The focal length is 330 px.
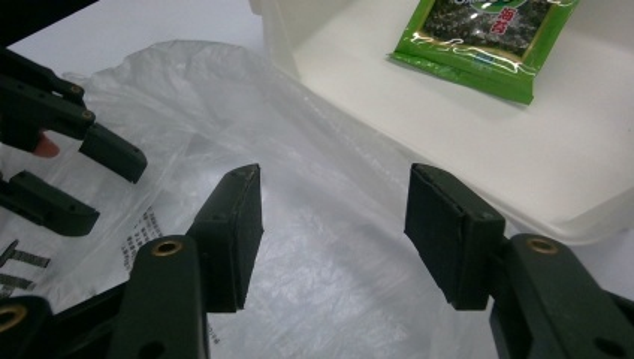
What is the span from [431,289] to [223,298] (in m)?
0.14

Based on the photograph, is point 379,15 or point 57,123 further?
point 379,15

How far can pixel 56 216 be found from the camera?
0.16m

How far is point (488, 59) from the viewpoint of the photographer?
244 mm

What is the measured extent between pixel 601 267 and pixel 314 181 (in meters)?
0.17

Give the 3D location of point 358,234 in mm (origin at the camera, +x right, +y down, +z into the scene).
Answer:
(26, 35, 206)

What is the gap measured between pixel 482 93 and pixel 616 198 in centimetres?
11.0

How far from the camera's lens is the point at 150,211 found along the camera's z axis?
0.23m

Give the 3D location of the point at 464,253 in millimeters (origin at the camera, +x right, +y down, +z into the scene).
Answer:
(34, 17, 74)

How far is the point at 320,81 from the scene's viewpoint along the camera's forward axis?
28.2 centimetres

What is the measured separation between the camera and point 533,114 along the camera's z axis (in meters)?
0.24

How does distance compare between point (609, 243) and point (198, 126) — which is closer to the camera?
point (609, 243)

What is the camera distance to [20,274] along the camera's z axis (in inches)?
7.79

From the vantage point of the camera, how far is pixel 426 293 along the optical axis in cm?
18.2

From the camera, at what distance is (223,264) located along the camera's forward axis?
0.239 feet

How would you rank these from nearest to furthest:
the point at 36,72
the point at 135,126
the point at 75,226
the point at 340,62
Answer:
the point at 75,226 → the point at 36,72 → the point at 135,126 → the point at 340,62

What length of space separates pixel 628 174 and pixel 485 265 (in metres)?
0.21

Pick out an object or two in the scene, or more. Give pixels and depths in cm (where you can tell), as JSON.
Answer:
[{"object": "packet", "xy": [485, 38], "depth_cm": 24.8}, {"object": "film", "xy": [329, 247]}, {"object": "white tray", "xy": [524, 195], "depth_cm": 20.5}]
